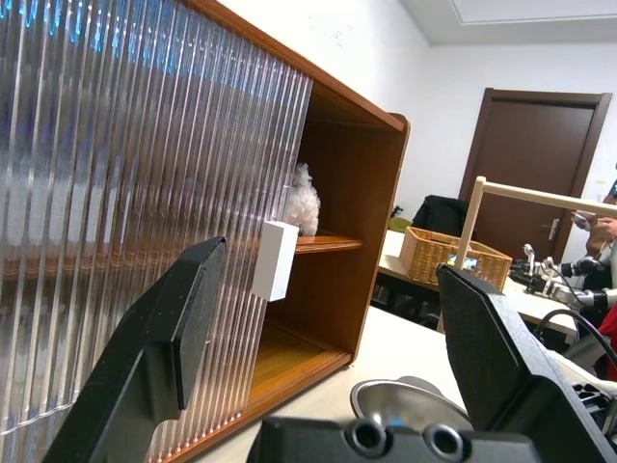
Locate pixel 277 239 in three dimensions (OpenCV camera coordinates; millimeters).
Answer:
(-24, 5, 297)

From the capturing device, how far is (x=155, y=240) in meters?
0.228

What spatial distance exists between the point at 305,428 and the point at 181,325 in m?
0.031

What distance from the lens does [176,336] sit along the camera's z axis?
0.230ft

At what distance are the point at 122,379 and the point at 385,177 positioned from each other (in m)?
0.440

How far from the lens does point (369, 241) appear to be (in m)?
0.488

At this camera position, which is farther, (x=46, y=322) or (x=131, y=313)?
(x=46, y=322)

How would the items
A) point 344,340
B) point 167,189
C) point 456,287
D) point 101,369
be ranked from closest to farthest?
point 101,369, point 456,287, point 167,189, point 344,340

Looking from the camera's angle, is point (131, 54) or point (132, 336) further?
point (131, 54)

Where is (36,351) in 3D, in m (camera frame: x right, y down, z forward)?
(-0.138, 0.060, 0.190)

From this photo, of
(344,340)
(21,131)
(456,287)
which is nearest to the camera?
(456,287)

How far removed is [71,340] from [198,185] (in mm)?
113

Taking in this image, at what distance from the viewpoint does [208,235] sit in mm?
260

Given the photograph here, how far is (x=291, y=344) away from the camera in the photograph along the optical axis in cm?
50.2

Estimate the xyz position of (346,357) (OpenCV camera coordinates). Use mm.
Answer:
(51, 163, 498)

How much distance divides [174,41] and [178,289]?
0.179 m

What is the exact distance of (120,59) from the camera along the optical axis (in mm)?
186

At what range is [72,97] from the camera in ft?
0.574

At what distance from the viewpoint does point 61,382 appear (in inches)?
8.05

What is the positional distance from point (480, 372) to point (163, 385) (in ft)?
0.224

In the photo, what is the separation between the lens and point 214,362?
29.5 centimetres

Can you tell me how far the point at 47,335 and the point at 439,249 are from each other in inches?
43.47
